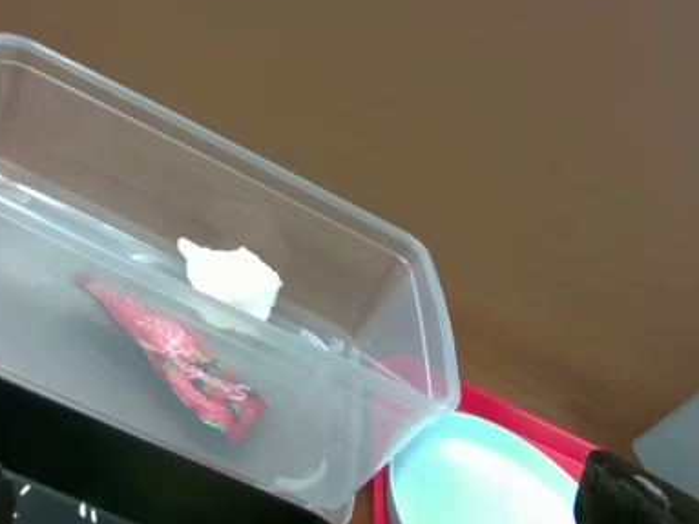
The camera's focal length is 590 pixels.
From where the picture was taken, pixel x=128, y=209 is about 16.2 inches away.
Measured from the camera, pixel x=112, y=495 is 9.8 inches away.
Weighing pixel x=190, y=369 against pixel x=354, y=154 for camera distance, the nearer is pixel x=190, y=369.
The camera is separated from pixel x=46, y=72 by 14.5 inches.
Pixel x=437, y=161 sits 23.8 inches from the camera.
The straight-line distance between pixel x=128, y=209 and pixel x=46, y=72 is 4.1 inches.
